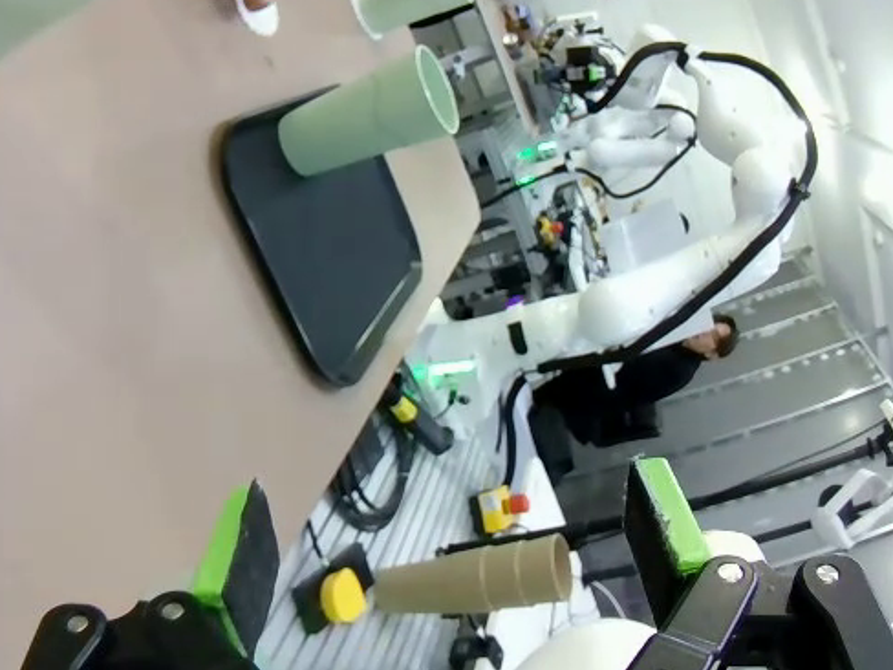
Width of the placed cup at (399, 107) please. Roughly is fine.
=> It's about 7 centimetres across.
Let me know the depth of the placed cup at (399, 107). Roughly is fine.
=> I'd say 57 centimetres.
